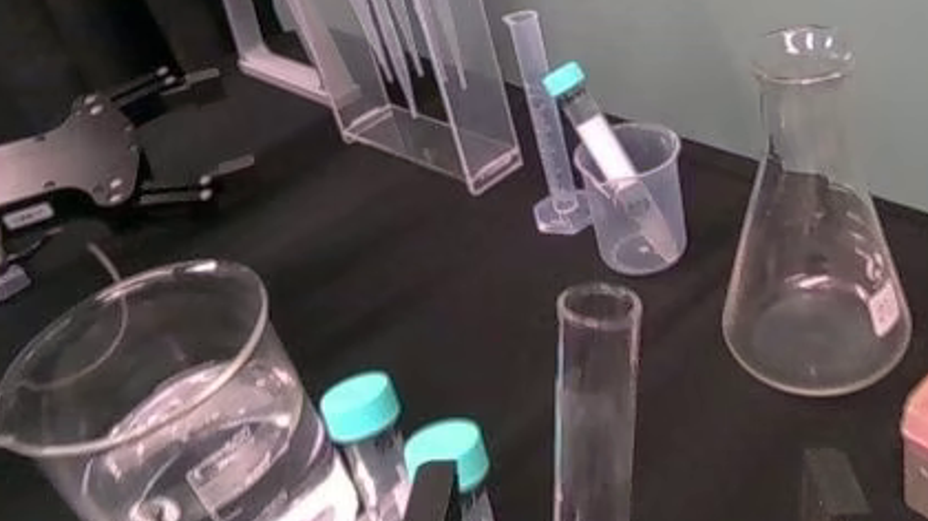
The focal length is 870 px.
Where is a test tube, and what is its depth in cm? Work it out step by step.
Location: (599, 314)
Endpoints: (555, 477), (630, 479)
Span in pixels = sqrt((630 - 555)^2 + (479 - 477)^2) = 75 px
Real span ≈ 1.7 cm
Depth = focal length * real span / span in pixels = 870 * 1.7 / 75 = 19.7 cm
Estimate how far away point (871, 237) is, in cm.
36.1
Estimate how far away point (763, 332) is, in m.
0.381
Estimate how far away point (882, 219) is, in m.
0.477
